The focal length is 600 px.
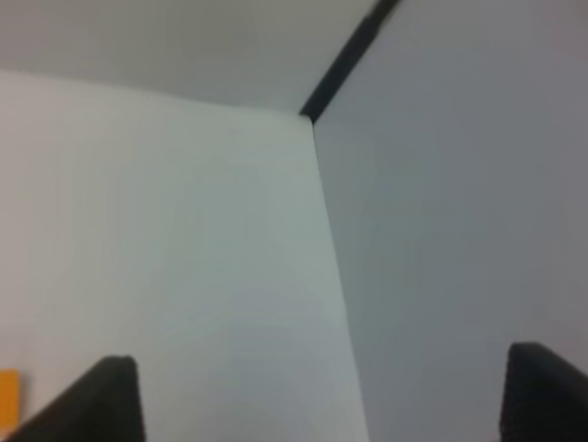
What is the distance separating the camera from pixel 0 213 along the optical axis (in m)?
0.543

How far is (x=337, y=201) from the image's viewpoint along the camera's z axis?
0.661m

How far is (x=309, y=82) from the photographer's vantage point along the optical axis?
2.197ft

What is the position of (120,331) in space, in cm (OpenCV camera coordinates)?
(-14.9, 9.5, 52.0)

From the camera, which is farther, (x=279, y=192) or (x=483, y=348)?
(x=279, y=192)

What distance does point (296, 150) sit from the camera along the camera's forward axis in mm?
699

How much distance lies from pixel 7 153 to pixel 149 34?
0.573ft

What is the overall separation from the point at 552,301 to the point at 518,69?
0.578 ft

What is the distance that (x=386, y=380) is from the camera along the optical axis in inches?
21.82

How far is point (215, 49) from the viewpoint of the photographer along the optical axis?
0.606 m

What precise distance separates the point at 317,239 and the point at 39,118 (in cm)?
30.5

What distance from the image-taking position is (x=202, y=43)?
0.597 meters

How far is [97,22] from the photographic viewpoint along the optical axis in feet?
1.820

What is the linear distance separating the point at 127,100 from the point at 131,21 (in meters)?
0.102

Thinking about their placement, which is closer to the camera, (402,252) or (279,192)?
(402,252)

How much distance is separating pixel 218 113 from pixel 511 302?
15.41 inches

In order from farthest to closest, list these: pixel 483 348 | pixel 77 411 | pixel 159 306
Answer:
pixel 159 306
pixel 483 348
pixel 77 411

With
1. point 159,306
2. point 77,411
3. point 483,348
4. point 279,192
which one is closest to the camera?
point 77,411

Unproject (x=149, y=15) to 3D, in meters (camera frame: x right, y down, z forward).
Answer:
(-0.132, -0.188, 0.559)

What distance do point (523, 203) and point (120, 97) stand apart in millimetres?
415

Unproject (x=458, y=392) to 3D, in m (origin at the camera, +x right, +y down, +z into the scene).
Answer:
(0.128, 0.134, 0.473)

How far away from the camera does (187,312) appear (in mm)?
549

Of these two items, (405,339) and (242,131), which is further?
(242,131)
